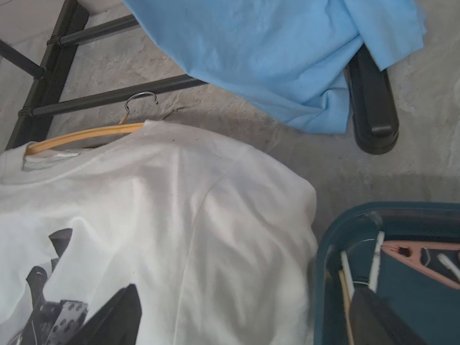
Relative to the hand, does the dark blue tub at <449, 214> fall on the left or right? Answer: Right.
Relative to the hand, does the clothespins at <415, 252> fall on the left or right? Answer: Right.
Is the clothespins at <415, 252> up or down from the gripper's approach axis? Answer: Down.
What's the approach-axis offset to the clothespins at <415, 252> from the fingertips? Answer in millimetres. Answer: About 104 millimetres.
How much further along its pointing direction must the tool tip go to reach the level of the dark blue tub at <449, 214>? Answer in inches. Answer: About 3.6 inches.
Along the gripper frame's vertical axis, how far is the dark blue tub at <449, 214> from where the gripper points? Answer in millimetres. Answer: 39 millimetres down.
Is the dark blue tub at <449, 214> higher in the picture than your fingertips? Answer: Yes.
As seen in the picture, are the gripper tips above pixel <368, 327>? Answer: Yes.
